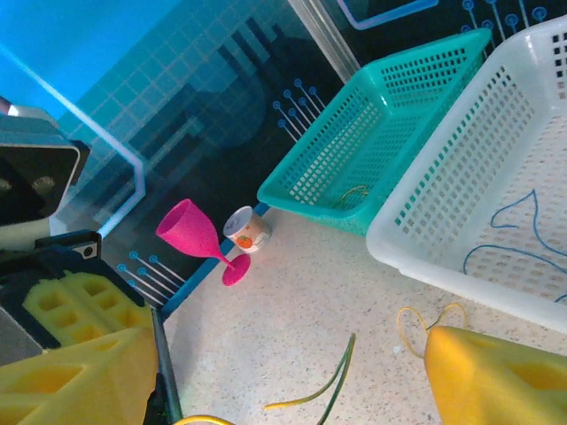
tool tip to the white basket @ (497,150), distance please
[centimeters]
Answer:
41.7 cm
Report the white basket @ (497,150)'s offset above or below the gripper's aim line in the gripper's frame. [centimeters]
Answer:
down by 3.8 cm
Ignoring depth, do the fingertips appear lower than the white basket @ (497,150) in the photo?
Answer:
yes
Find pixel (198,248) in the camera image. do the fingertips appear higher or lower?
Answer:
lower
